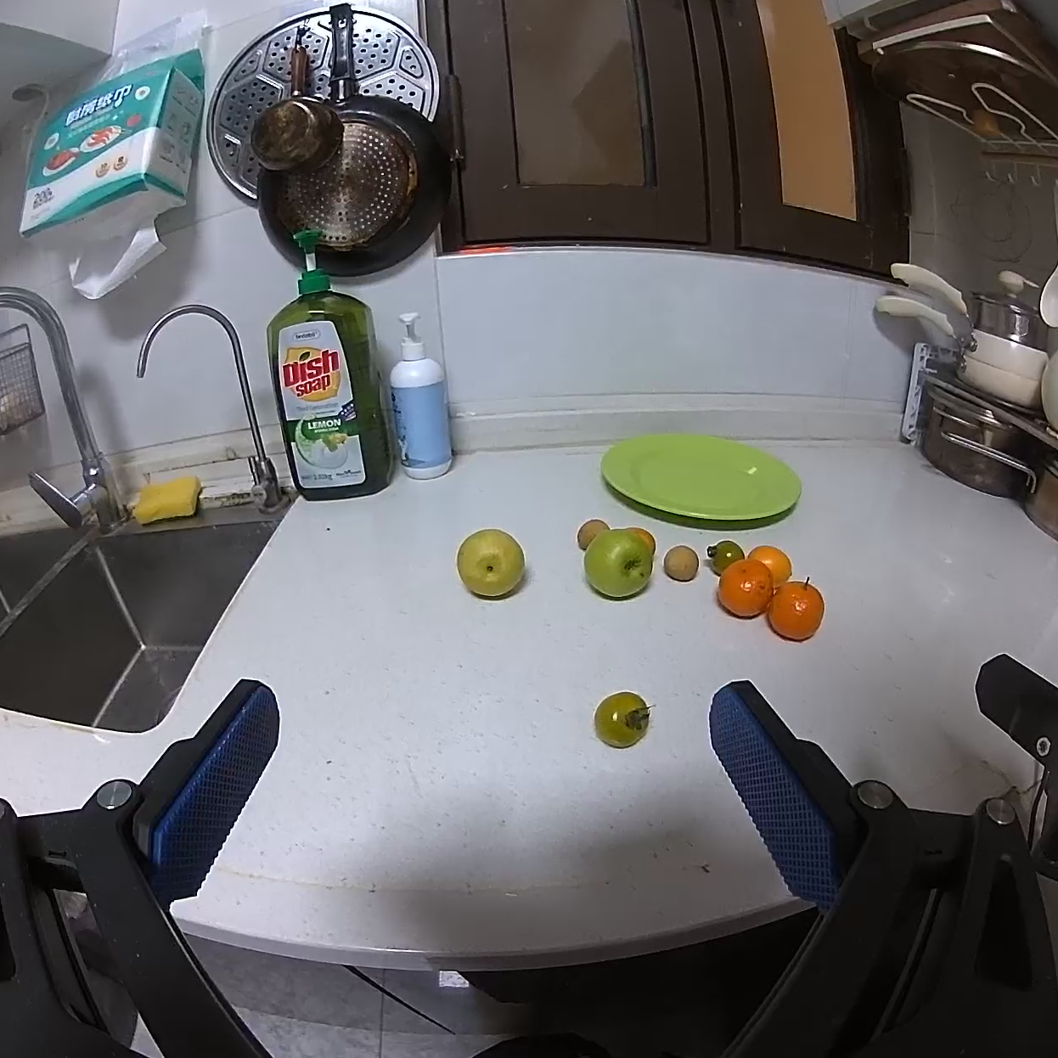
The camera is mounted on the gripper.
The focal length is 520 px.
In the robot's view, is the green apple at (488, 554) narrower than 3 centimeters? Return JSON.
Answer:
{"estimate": false}
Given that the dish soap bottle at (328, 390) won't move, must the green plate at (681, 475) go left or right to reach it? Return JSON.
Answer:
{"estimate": "left"}
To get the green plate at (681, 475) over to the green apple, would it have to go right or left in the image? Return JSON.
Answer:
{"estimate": "left"}
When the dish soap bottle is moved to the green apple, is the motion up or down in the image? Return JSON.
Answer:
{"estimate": "down"}
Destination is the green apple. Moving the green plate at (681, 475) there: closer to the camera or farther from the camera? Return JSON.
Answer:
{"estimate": "closer"}
